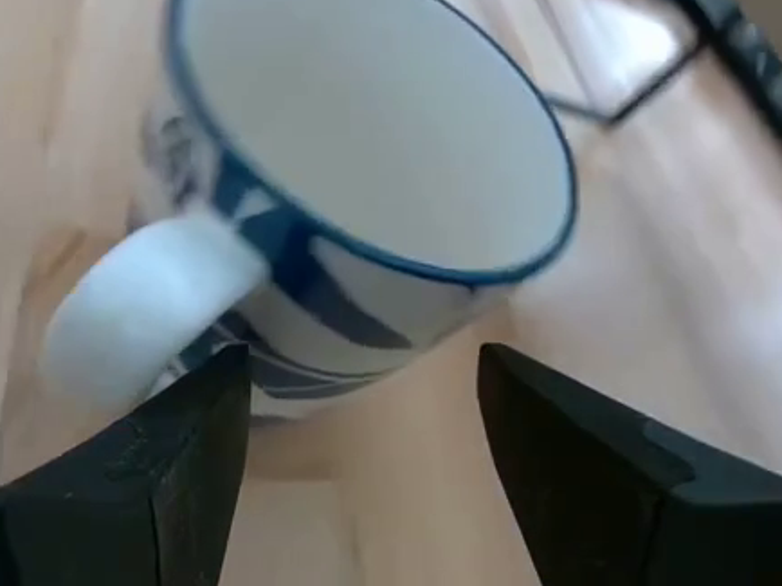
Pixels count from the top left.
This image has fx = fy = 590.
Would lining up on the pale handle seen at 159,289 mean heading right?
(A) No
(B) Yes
A
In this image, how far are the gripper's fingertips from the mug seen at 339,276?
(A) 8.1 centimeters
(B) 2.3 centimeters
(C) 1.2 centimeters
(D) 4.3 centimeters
B
